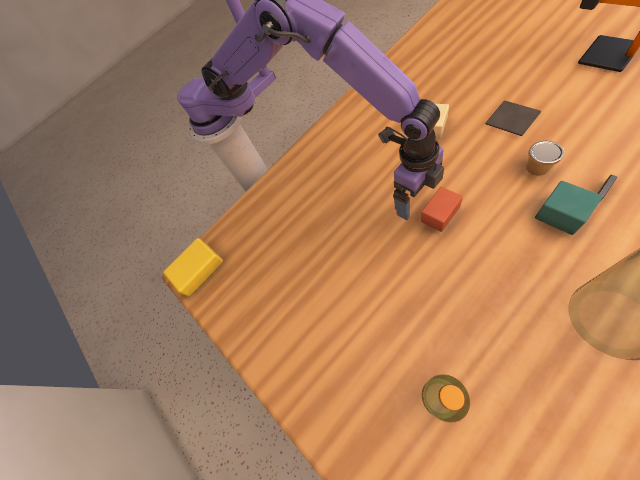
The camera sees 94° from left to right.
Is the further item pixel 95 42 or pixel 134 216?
pixel 95 42

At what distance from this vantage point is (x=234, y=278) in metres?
0.841

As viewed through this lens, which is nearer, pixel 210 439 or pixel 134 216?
pixel 210 439

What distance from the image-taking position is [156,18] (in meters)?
3.623

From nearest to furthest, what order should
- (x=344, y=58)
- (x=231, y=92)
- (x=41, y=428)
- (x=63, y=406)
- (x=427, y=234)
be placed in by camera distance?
(x=344, y=58) < (x=231, y=92) < (x=427, y=234) < (x=41, y=428) < (x=63, y=406)

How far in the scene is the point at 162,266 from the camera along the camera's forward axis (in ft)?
6.402

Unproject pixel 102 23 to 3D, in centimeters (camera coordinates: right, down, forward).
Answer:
(-239.6, -238.5, 330.6)

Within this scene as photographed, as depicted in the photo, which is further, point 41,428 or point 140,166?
point 140,166

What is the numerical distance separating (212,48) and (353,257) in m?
3.347

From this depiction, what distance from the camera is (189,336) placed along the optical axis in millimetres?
1670

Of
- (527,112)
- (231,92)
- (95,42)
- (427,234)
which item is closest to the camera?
(231,92)

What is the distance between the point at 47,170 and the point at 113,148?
74.0 cm

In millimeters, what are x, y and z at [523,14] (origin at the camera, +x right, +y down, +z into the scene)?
(701, -776, 1033)

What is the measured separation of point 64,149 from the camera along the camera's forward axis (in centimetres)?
295.8

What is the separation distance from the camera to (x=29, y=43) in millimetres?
3001

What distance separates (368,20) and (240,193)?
1966mm

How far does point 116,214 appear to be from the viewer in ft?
7.567

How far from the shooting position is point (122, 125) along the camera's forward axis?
2.887 m

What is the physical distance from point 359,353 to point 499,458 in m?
0.298

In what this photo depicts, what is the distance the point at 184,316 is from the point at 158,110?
2139 mm

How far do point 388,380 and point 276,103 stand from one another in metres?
2.337

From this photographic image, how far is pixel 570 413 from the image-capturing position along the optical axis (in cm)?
53.3

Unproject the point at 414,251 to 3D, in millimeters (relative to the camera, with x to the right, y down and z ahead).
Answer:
(234, 28, 743)
